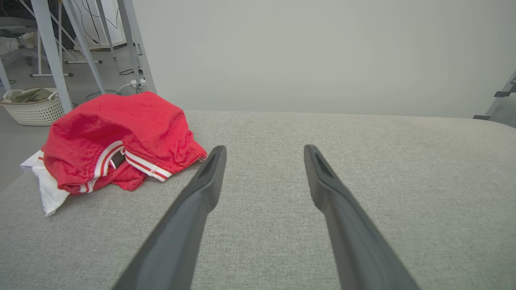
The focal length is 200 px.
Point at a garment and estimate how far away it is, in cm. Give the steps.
Location: (117, 141)
Endpoints: (92, 100), (139, 186)
Apparent span = √((139 - 92)² + (186 - 100)²) = 98 px
Physical span ≈ 13.1 cm
Distance from the camera = focal length × physical span / apparent span = 200 × 13.1 / 98 = 26.7 cm
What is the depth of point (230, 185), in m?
0.259
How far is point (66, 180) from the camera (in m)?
0.204
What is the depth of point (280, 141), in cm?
34.1
